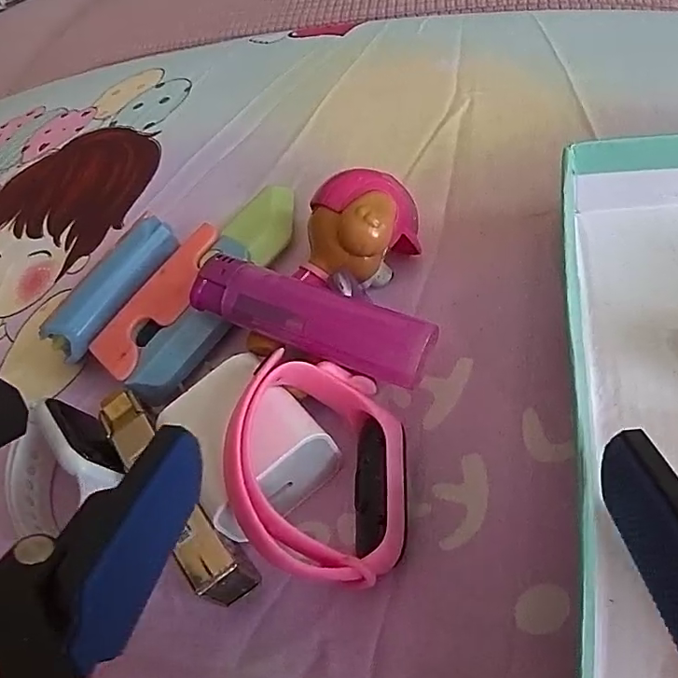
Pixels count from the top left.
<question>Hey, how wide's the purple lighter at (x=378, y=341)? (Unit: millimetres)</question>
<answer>19</answer>
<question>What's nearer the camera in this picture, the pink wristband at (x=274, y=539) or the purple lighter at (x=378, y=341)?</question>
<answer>pink wristband</answer>
